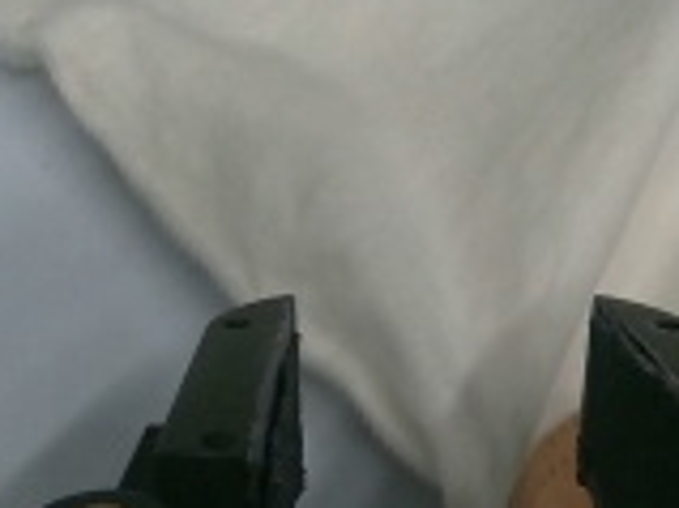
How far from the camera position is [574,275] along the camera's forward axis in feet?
0.41

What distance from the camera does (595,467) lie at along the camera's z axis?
9.4 cm

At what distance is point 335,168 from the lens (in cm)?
13.7

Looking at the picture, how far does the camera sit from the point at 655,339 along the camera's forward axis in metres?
0.09

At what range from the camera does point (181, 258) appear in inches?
5.36

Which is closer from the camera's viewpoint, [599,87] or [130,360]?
[130,360]

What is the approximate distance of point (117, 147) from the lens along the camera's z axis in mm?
137

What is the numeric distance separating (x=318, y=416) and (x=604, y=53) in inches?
3.35

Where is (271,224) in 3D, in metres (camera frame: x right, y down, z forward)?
(-0.009, -0.004, 0.129)

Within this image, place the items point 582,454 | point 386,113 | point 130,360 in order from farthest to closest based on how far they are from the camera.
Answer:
point 386,113
point 130,360
point 582,454

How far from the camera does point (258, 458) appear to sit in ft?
0.24

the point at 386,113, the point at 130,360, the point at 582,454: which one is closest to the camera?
the point at 582,454

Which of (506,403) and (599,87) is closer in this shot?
(506,403)

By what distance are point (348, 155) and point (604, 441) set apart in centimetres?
6.6

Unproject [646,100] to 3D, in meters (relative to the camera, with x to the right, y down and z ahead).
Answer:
(0.051, -0.025, 0.154)

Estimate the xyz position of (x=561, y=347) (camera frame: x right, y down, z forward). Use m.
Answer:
(0.029, 0.012, 0.119)

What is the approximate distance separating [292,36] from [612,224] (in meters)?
0.06

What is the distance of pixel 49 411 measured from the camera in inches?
4.88

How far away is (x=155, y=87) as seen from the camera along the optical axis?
0.14 m

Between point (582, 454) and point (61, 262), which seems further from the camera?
point (61, 262)

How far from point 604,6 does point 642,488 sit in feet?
0.35

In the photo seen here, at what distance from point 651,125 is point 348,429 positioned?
0.07 metres
